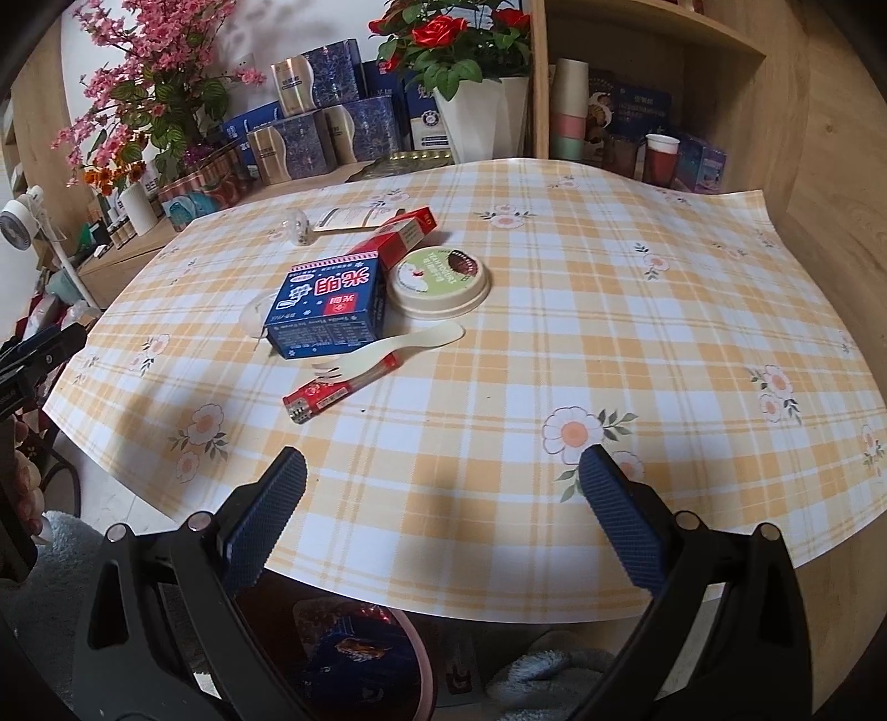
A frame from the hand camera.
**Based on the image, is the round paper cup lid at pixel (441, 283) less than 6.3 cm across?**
no

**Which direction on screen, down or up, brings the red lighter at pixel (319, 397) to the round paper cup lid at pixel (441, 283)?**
up

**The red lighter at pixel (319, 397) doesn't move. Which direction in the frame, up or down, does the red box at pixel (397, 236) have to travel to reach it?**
down

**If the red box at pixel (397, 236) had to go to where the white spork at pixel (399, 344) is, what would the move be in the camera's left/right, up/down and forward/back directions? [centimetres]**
right: 1.2 cm, down: 9.9 cm, back: 5.8 cm

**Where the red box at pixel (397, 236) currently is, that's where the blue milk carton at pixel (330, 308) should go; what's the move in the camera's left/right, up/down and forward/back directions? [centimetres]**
right: 3.6 cm, up: 7.4 cm, forward: 6.6 cm

